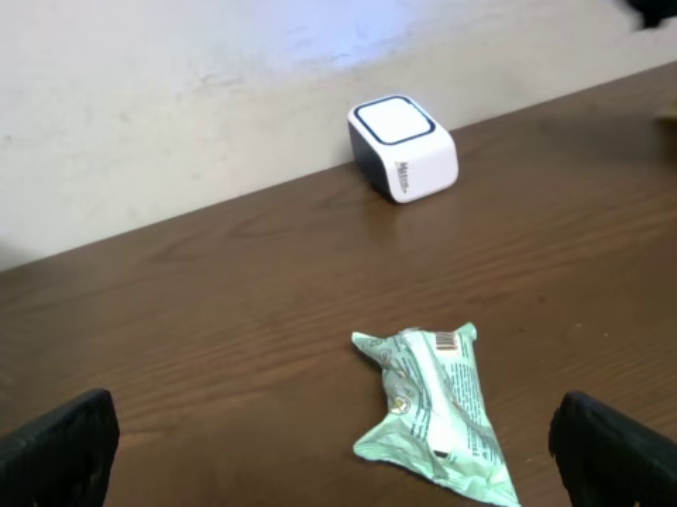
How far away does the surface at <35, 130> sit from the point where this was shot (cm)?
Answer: ~48.1 cm
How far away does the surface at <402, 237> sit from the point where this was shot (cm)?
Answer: ~44.9 cm
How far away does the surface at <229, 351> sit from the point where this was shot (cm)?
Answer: ~35.2 cm
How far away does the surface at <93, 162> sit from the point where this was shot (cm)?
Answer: ~51.5 cm
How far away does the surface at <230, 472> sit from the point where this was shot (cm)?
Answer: ~26.5 cm
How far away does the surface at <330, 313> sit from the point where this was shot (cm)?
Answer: ~37.0 cm
